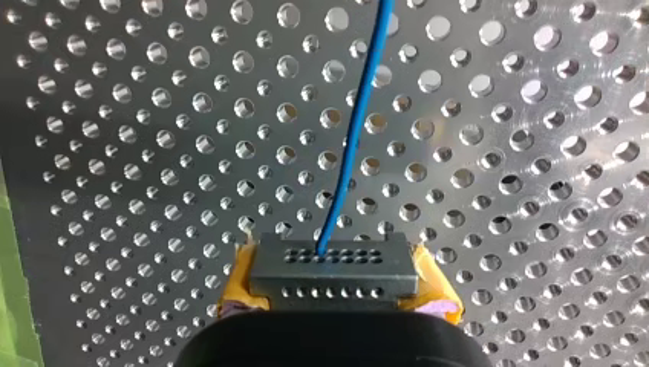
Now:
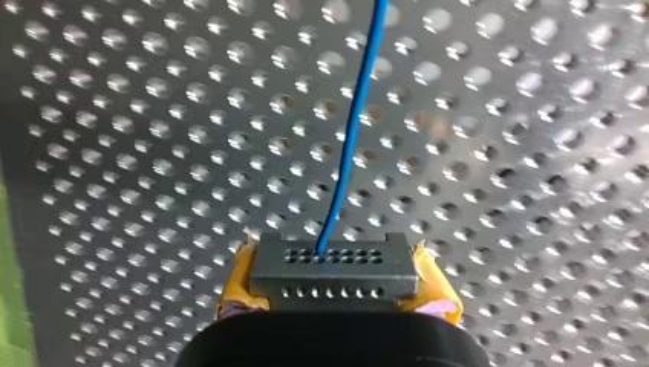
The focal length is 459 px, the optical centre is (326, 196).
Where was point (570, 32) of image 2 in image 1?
[569, 39]
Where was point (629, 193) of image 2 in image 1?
[634, 199]
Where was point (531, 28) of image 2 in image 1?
[531, 34]
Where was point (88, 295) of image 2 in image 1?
[98, 307]
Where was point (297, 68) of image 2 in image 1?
[301, 77]
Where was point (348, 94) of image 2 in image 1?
[351, 102]
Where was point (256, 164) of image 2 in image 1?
[261, 173]
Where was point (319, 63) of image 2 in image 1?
[324, 73]
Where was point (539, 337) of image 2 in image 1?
[549, 343]
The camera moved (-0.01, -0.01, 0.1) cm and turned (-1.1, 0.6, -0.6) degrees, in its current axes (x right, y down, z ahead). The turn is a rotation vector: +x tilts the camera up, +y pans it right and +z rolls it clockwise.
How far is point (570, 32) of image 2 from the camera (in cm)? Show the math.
Match in image 1: (569, 39)
Lens distortion: small
Corrected for the turn = (569, 39) rotated by (1.1, -0.6, 0.6) degrees = (566, 33)
Parallax in x = 566 − 570 = -4 px, too small to triangulate
Depth by eye ≈ 17.1 cm
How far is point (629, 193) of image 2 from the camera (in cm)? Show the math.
Match in image 1: (634, 199)
Lens distortion: small
Corrected for the turn = (634, 199) rotated by (1.1, -0.6, 0.6) degrees = (627, 193)
Parallax in x = 627 − 629 = -2 px, too small to triangulate
Depth by eye ≈ 19.1 cm
